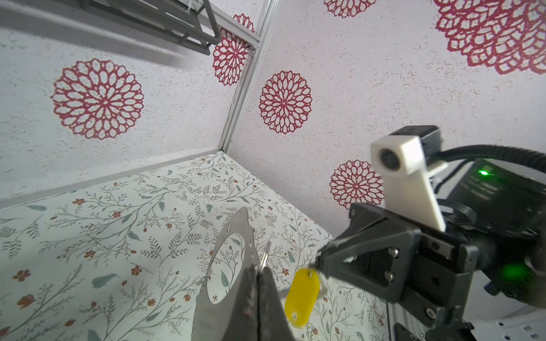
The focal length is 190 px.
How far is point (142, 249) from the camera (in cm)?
37.1
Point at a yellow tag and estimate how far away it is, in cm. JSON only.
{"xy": [306, 284], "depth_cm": 16.5}
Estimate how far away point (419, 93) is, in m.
0.514
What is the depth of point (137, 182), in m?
0.497
